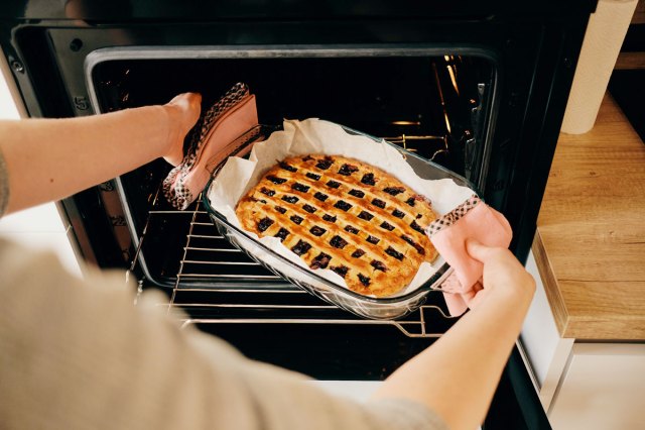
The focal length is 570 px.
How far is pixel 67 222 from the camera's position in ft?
3.40

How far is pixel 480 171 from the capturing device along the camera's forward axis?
3.05 ft

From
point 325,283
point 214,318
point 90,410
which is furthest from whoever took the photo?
point 214,318

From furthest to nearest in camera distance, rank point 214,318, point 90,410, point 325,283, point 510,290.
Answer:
1. point 214,318
2. point 325,283
3. point 510,290
4. point 90,410

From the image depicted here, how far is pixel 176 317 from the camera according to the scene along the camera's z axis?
3.68 ft

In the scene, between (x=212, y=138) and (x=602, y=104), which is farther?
(x=602, y=104)

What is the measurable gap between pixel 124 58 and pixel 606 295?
821 mm

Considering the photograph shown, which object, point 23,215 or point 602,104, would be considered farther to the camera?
point 602,104

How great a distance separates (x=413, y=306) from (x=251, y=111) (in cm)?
48

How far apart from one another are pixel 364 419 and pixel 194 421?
0.52ft

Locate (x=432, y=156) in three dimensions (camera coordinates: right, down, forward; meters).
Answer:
(0.23, -0.12, 1.19)

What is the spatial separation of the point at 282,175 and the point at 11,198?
59 centimetres

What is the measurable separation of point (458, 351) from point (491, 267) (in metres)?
0.19

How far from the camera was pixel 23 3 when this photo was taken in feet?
2.54

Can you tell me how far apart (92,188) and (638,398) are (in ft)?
3.38

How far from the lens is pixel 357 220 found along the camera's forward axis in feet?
3.61

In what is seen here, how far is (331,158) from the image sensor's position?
1.22m

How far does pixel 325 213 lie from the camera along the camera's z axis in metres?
1.12

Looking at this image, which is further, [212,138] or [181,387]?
[212,138]

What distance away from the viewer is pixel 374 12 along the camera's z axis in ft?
2.56

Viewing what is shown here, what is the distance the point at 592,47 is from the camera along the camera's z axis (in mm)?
1023

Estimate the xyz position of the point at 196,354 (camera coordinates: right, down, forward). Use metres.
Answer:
(-0.09, 0.10, 0.40)

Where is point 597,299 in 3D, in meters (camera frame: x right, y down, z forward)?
(0.43, 0.13, 0.89)
